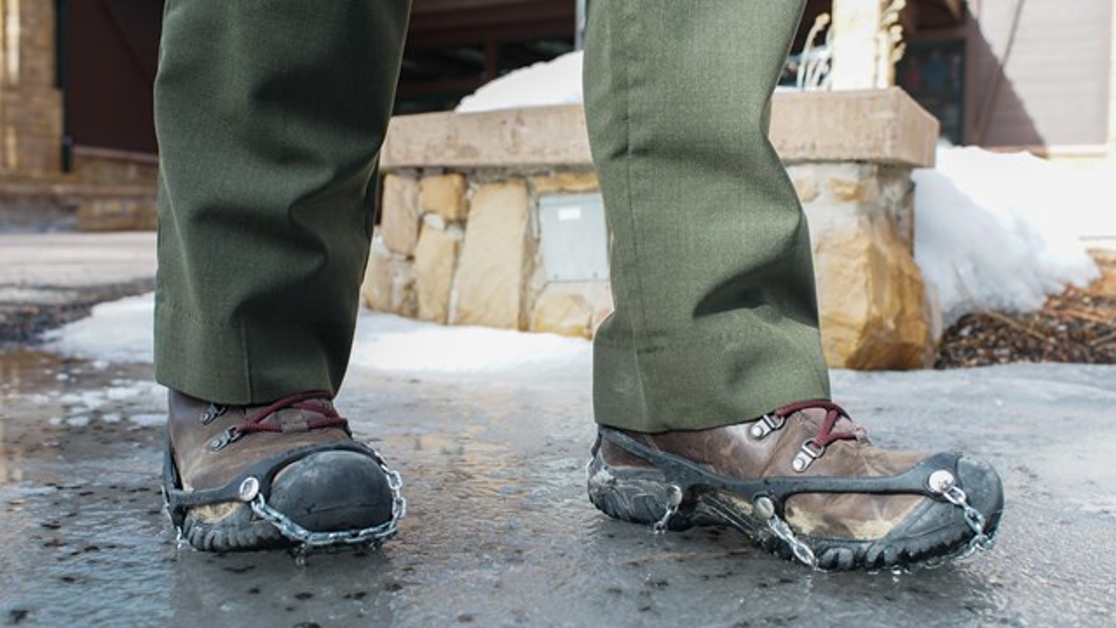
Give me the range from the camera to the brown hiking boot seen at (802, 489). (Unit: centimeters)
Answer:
118.3 cm
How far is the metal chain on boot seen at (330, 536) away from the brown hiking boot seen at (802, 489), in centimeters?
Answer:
33.1 cm
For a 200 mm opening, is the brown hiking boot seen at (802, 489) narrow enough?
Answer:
yes
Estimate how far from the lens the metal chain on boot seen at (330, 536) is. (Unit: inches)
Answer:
46.4 in
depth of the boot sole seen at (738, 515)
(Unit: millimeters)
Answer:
1222 mm
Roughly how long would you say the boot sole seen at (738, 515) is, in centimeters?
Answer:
29.0 cm
